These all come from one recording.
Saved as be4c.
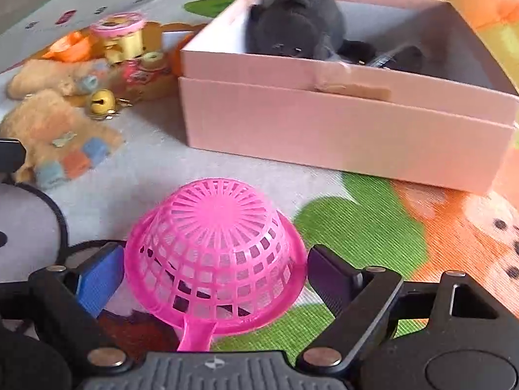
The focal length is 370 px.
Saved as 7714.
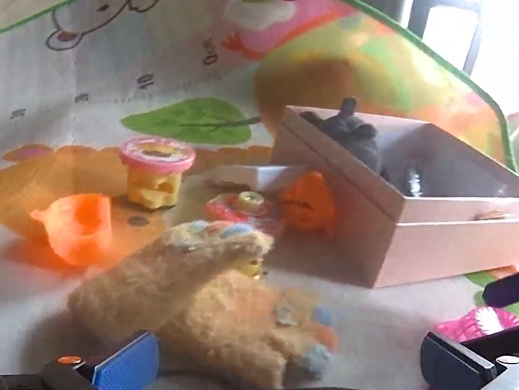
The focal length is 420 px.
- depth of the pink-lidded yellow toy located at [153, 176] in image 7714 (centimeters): 27.8
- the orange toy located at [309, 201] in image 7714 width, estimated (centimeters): 4.0
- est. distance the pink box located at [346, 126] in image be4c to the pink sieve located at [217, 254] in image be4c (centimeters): 11.2
